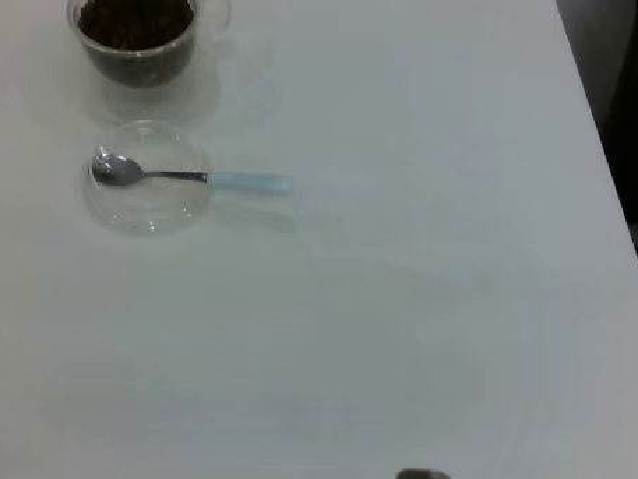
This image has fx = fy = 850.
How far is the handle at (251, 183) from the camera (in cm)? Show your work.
Physical size ≈ 5.7 cm
Endpoints: (208, 183), (292, 183)
Size in the image = 292 − 208 = 84 px
Distance from the camera = focal length × physical size ÷ size in the image = 850 × 5.7 ÷ 84 = 57.7 cm
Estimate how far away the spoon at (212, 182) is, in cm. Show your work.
Physical size ≈ 13.4 cm
Endpoints: (91, 167), (287, 192)
Size in the image = √((287 − 91)² + (192 − 167)²) = 198 px
Distance from the camera = focal length × physical size ÷ size in the image = 850 × 13.4 ÷ 198 = 57.5 cm
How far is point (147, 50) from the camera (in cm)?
53.9
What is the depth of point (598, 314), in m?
0.53
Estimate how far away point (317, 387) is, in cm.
50.0
